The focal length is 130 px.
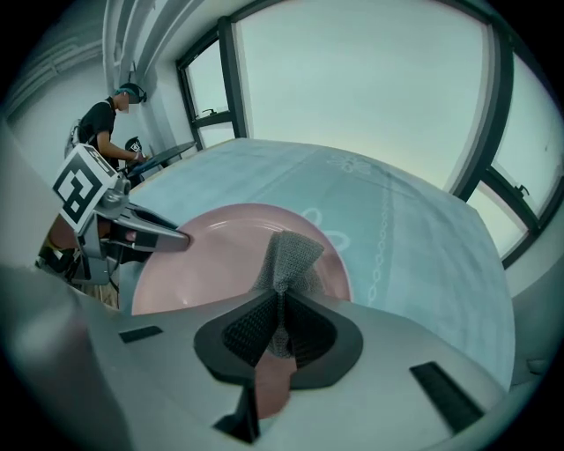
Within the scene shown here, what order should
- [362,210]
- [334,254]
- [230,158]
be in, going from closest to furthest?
[334,254] < [362,210] < [230,158]

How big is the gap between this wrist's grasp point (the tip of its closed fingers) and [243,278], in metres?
0.076

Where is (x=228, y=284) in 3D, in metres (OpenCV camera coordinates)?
(-0.069, 0.081, 0.159)

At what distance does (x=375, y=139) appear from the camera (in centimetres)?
60.2

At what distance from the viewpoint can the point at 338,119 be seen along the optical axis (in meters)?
0.649

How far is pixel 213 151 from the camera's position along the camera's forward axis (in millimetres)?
586

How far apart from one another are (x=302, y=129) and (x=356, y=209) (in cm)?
85.9

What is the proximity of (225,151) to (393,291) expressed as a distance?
0.723 meters

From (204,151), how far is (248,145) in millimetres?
242

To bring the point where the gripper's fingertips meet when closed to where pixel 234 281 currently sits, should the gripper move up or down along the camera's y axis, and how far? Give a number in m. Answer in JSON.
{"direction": "down", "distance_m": 0.023}

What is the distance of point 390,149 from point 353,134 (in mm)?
237

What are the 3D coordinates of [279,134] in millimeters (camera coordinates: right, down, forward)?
(-14, -711, 942)

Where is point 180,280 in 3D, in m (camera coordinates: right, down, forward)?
(-0.145, 0.081, 0.155)

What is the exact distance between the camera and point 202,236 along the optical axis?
0.198 meters

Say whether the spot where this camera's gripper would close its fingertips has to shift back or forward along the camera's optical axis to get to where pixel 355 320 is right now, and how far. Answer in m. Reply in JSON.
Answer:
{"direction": "back", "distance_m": 0.053}

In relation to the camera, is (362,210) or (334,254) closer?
(334,254)

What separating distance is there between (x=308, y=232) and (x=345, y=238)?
67 mm

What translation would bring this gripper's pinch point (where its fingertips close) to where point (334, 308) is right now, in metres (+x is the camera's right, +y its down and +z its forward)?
(0.037, -0.004, -0.041)

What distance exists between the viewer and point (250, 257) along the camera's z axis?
0.184 m

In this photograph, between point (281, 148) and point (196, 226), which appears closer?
point (196, 226)

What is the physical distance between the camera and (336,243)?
195 mm

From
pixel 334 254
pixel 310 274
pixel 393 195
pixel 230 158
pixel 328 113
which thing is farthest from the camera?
pixel 328 113

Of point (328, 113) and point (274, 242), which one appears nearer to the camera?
point (274, 242)

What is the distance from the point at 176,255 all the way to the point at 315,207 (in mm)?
254

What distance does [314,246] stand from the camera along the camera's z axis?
11.8 centimetres

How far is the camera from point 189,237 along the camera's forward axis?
0.613 ft

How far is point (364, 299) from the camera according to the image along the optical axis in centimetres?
13.7
